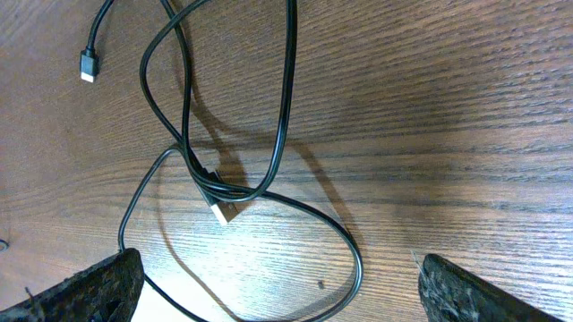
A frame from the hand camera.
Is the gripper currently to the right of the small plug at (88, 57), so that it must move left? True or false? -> True.
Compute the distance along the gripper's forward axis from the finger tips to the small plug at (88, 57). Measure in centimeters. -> 13.6
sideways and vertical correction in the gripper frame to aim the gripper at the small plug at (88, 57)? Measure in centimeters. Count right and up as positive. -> -13.5, 5.3
